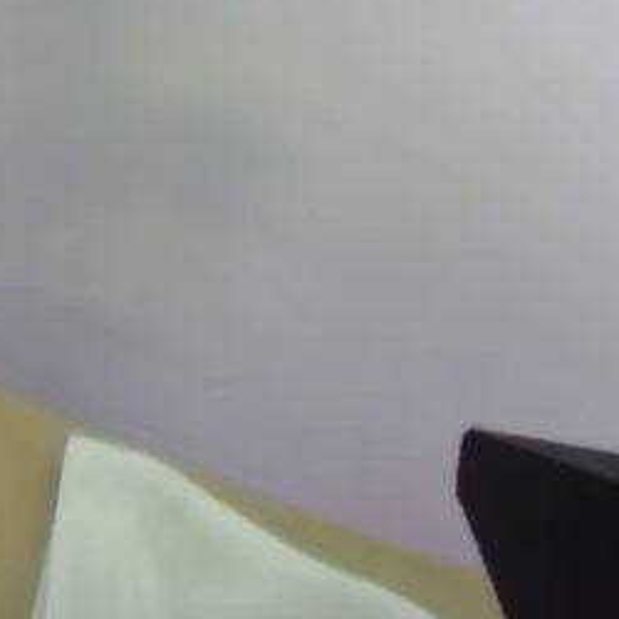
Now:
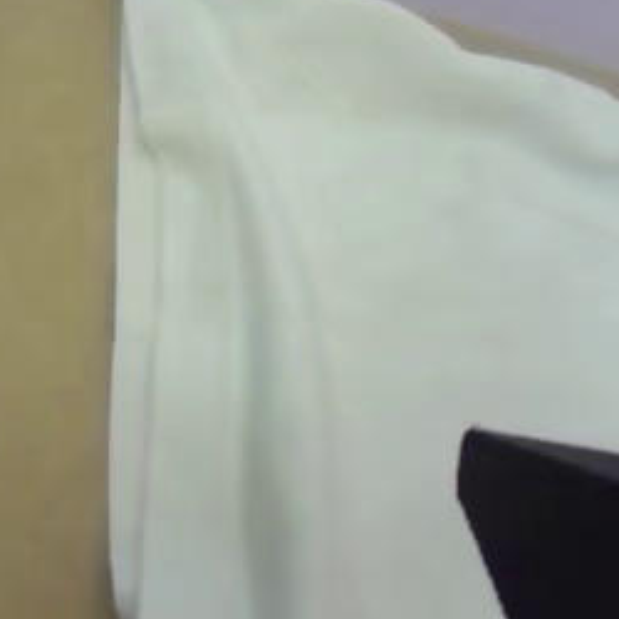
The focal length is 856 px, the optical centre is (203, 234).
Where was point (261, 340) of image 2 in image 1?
out of view
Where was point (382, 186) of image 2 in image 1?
out of view
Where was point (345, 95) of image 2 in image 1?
out of view
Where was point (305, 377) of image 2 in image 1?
out of view
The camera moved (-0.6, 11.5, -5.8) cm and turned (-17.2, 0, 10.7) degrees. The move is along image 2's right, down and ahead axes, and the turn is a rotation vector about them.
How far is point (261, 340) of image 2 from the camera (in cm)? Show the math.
Match in image 1: out of view, so can't triangulate
Depth by eye ~ 28.6 cm
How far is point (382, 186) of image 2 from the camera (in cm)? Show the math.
Match in image 1: out of view, so can't triangulate
Depth by eye ~ 33.5 cm
